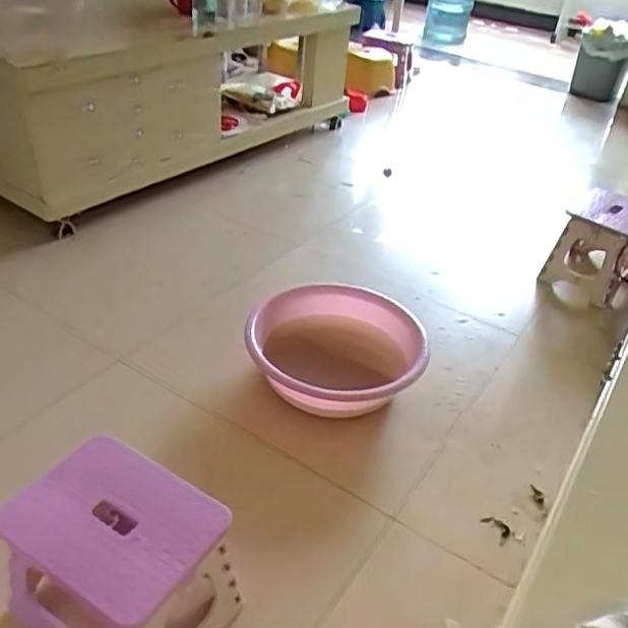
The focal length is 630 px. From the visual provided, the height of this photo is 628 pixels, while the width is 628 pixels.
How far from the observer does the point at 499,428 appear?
1.163m

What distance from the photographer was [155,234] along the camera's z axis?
159.9cm

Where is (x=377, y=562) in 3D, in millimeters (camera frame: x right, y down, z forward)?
(95, 370, 932)

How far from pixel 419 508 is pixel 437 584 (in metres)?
0.134

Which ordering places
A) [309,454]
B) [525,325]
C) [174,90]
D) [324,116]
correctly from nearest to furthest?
[309,454] < [525,325] < [174,90] < [324,116]

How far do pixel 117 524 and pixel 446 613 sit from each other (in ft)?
1.538

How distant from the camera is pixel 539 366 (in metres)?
1.312

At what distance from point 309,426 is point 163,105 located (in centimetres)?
94.2

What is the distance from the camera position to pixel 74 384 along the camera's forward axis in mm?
1246

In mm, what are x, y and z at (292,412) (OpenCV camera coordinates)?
(-42, 189, 1205)

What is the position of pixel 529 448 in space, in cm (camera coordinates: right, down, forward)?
(38.7, 24.2, 112.4)

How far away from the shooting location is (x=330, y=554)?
94.3cm

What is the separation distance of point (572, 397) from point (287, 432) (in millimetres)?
568

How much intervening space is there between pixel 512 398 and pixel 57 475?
0.848 metres

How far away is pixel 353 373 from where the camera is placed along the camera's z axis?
131.5cm

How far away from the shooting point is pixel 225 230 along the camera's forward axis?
1.654 metres

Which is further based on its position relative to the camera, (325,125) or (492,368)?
(325,125)

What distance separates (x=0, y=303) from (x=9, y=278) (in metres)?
0.078

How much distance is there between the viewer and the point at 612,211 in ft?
5.051

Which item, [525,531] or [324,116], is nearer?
[525,531]

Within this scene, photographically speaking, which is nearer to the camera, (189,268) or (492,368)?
(492,368)

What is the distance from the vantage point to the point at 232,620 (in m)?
0.830

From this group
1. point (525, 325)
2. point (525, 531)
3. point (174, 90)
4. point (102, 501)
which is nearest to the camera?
point (102, 501)
